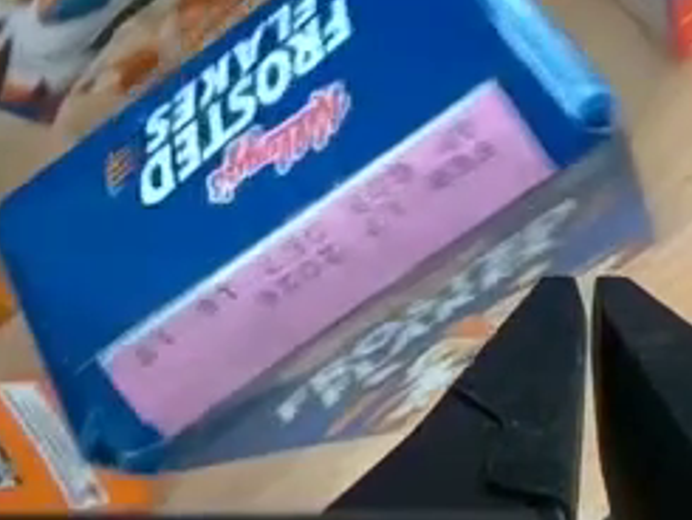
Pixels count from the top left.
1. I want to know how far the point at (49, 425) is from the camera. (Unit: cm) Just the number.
23.2
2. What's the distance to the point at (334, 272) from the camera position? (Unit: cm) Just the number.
10.6
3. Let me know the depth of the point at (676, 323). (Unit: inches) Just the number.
3.4
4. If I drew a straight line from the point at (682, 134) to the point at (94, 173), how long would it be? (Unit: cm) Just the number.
14.4
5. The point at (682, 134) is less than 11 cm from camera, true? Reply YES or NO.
NO.
